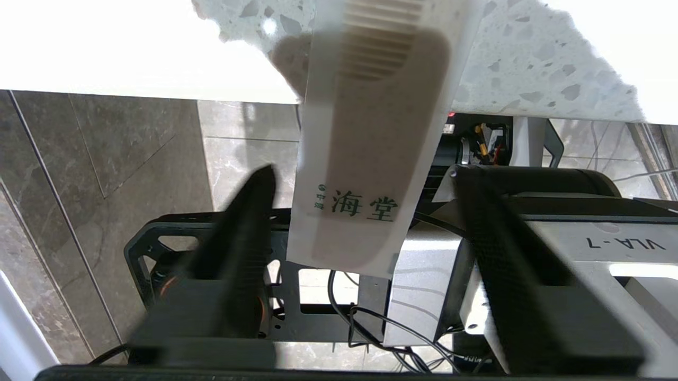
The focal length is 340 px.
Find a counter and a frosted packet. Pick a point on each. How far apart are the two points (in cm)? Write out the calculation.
Counter: pixel (518, 69), depth ≈ 8.9 cm
Frosted packet: pixel (365, 221), depth ≈ 11.1 cm
Difference in the image plane ≈ 5.7 cm
Depth difference = 11.1 - 8.9 = 2.2 cm
Straight-line distance = √(difference in the image plane² + depth difference²) = √(5.7² + 2.2²) = 6.1 cm
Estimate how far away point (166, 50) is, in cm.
8.6
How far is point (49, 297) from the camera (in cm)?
51.1
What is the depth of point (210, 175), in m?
1.121
